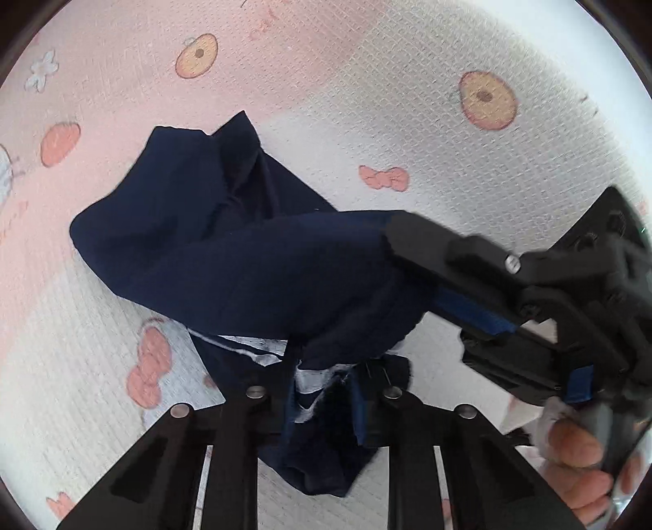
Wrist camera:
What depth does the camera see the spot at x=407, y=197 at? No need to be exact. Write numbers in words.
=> Ten inches.
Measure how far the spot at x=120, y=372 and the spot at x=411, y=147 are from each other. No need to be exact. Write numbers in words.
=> Twelve inches.
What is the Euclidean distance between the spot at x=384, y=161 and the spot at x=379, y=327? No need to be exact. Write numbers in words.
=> Eight inches.
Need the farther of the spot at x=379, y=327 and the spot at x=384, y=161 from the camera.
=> The spot at x=384, y=161.
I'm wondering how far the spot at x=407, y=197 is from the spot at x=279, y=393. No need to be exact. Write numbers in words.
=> Nine inches.
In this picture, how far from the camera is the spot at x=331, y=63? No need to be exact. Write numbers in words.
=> Eight inches.
